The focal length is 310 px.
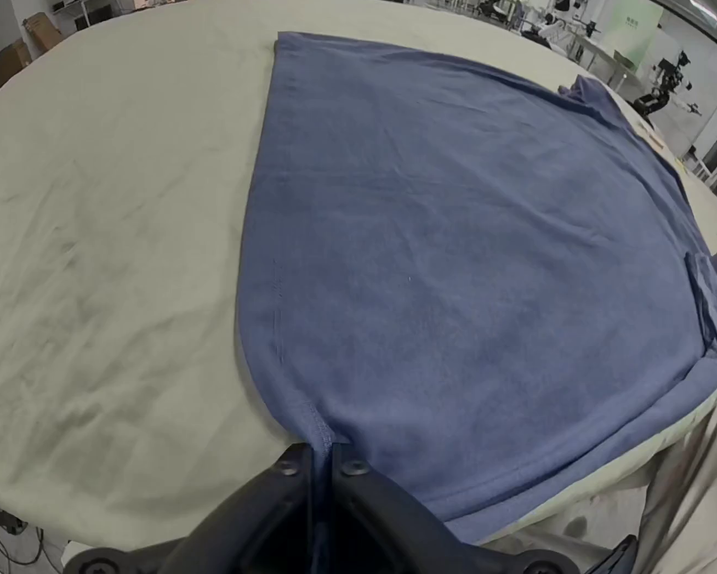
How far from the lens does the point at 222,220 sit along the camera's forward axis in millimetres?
154

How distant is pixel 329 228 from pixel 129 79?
32.6 cm

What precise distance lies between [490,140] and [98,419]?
1.141ft

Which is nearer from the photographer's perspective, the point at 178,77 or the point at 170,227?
the point at 170,227

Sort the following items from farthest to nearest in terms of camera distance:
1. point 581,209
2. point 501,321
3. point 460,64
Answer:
point 460,64
point 581,209
point 501,321

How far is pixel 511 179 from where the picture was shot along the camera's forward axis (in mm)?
227

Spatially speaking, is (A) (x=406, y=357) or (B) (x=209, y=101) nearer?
(A) (x=406, y=357)

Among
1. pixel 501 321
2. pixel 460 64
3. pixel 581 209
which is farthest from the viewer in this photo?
pixel 460 64

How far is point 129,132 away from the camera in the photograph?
0.18m

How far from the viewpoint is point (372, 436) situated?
0.13 m

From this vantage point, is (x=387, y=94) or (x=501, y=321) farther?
(x=387, y=94)

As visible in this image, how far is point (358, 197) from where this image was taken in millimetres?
186

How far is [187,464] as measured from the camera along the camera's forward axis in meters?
0.11

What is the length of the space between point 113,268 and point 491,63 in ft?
1.93

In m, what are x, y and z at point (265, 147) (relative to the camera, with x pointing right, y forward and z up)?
(-0.060, 0.190, 0.095)

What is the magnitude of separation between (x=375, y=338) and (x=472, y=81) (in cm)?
36.0

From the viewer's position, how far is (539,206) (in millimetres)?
222

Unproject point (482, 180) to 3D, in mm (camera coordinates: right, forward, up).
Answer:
(92, 213, 79)

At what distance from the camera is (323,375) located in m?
0.14

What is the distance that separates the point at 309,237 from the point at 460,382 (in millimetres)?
114

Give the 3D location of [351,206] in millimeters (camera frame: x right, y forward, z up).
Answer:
(-4, 182, 48)

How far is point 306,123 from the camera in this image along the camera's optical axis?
0.21m

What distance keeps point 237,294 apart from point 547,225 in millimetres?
225
